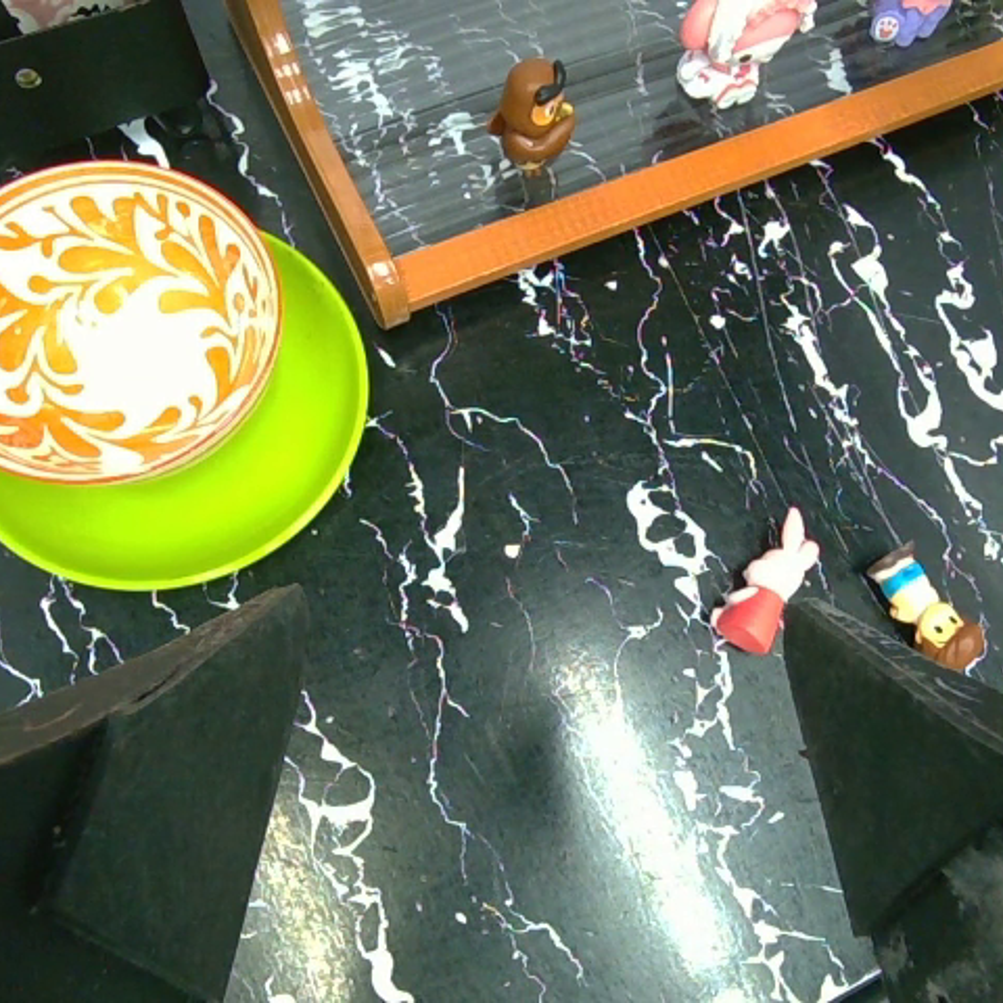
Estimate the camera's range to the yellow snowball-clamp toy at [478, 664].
No yellow snowball-clamp toy in this image
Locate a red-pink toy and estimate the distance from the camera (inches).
[767, 592], 12.1in
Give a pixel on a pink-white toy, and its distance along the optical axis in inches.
[736, 38], 12.5in
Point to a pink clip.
Not in this picture
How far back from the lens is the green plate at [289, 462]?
Approx. 12.3in
